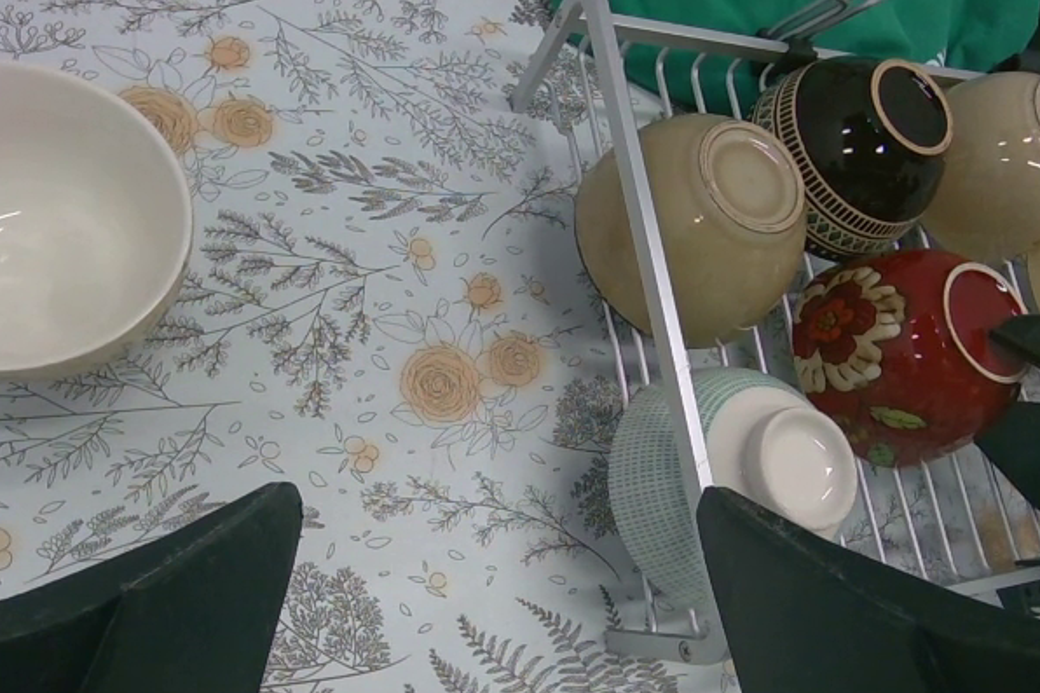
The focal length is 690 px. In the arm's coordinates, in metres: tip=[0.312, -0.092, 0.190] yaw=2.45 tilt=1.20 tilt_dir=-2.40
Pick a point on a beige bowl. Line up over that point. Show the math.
Beige bowl: pixel (725, 180)
Where the gripper would land: (371, 564)
Error right in the image ≈ 0.117 m
Error up in the image ≈ 0.152 m
Image right, in the arm's axes = (cos(yaw), sin(yaw)) = (cos(2.45), sin(2.45)) = (-0.770, 0.638)
Image up, in the arm's axes = (-sin(yaw), cos(yaw)) = (-0.638, -0.770)
Move = error right * image right + error up * image up = 0.117 * (-0.770, 0.638) + 0.152 * (-0.638, -0.770) = (-0.187, -0.042) m
New position = tip + move = (0.312, -0.092) + (-0.187, -0.042) = (0.125, -0.134) m
Distance to move = sqrt((-0.187)^2 + (-0.042)^2) = 0.192 m
Lined up already (within 0.02 m)? 0.192 >= 0.02, so no
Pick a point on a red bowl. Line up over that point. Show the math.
Red bowl: pixel (896, 358)
Where the gripper would land: (371, 564)
Error right in the image ≈ 0.213 m
Error up in the image ≈ 0.091 m
Image right, in the arm's axes = (cos(yaw), sin(yaw)) = (cos(2.45), sin(2.45)) = (-0.770, 0.638)
Image up, in the arm's axes = (-sin(yaw), cos(yaw)) = (-0.638, -0.770)
Move = error right * image right + error up * image up = 0.213 * (-0.770, 0.638) + 0.091 * (-0.638, -0.770) = (-0.222, 0.066) m
New position = tip + move = (0.312, -0.092) + (-0.222, 0.066) = (0.090, -0.026) m
Distance to move = sqrt((-0.222)^2 + 0.066^2) = 0.232 m
Lined up already (within 0.02 m)? 0.232 >= 0.02, so no
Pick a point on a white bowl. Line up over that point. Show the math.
White bowl: pixel (74, 201)
Where the gripper would land: (371, 564)
Error right in the image ≈ -0.141 m
Error up in the image ≈ 0.150 m
Image right, in the arm's axes = (cos(yaw), sin(yaw)) = (cos(2.45), sin(2.45)) = (-0.770, 0.638)
Image up, in the arm's axes = (-sin(yaw), cos(yaw)) = (-0.638, -0.770)
Move = error right * image right + error up * image up = -0.141 * (-0.770, 0.638) + 0.150 * (-0.638, -0.770) = (0.013, -0.205) m
New position = tip + move = (0.312, -0.092) + (0.013, -0.205) = (0.325, -0.297) m
Distance to move = sqrt(0.013^2 + (-0.205)^2) = 0.205 m
Lined up already (within 0.02 m)? 0.205 >= 0.02, so no
